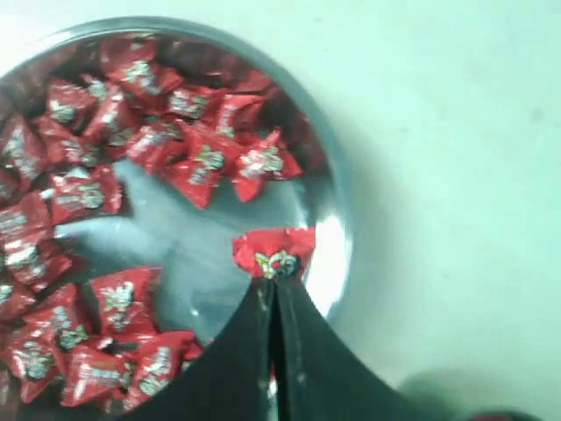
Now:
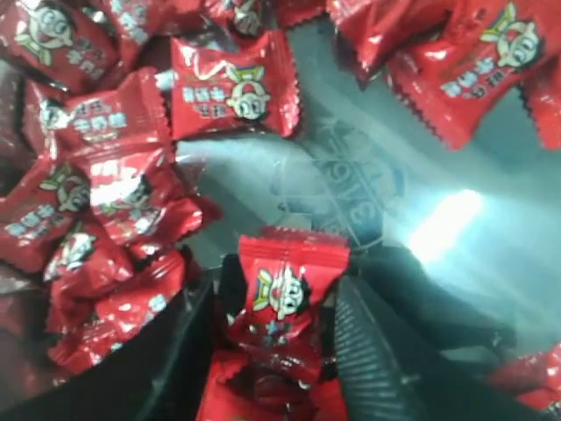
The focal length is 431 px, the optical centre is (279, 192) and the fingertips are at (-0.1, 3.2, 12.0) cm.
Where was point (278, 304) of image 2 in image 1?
[118, 304]
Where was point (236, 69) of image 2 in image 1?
[83, 185]
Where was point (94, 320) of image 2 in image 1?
[13, 332]
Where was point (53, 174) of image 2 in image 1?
out of view
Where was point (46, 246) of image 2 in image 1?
out of view
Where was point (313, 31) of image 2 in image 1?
[127, 161]
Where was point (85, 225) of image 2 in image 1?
[5, 279]
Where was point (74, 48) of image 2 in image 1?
out of view
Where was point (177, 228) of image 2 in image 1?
[57, 270]
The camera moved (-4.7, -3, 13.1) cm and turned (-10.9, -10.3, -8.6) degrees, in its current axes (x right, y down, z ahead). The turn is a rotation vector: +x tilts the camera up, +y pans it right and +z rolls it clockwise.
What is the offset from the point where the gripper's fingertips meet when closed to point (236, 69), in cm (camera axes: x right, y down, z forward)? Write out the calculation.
Match in image 1: (83, 185)
Lens distortion: small
With the camera's turn undone = (83, 185) rotated by (10.9, 10.3, 8.6) degrees = (175, 82)
Disparity in x = 175 - 236 = -61 px
Pixels from centre = 175 - 279 = -104 px
Depth = (focal length · move right - pixels from centre · move ahead) / disparity = (431 · (-4.7) - (-104) · 13.1) / (-61) = (-2025.7 - (-1362.4)) / (-61) = -663.3 / (-61) = 10.9 cm
Right of the camera = (x - centre x) · depth / focal length = (236 - 279) · 10.9 / 431 = -1.1 cm
Down from the camera = (y - centre y) · depth / focal length = (69 - 192) · 10.9 / 431 = -3.1 cm
From the fingertips = (right, down, depth) - fingertips = (-1.1, -3.1, 10.9) - (-0.1, 3.2, 12.0) = (-1.0, -6.3, -1.1) cm
Between the fingers? no
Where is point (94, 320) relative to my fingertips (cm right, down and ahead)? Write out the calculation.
Match in image 1: (13, 332)
Lens distortion: small
With the camera's turn undone = (13, 332) rotated by (10.9, 10.3, 8.6) degrees = (107, 207)
Disparity in y = 207 - 320 = -113 px
Pixels from centre = 207 - 192 = 15 px
Depth = (focal length · move down - pixels from centre · move ahead) / disparity = (431 · (-3) - 15 · 13.1) / (-113) = (-1293 - 196.5) / (-113) = -1489.5 / (-113) = 13.2 cm
Right of the camera = (x - centre x) · depth / focal length = (94 - 279) · 13.2 / 431 = -5.7 cm
Down from the camera = (y - centre y) · depth / focal length = (320 - 192) · 13.2 / 431 = 3.9 cm
From the fingertips = (right, down, depth) - fingertips = (-5.7, 3.9, 13.2) - (-0.1, 3.2, 12.0) = (-5.6, 0.7, 1.2) cm
Between the fingers? no
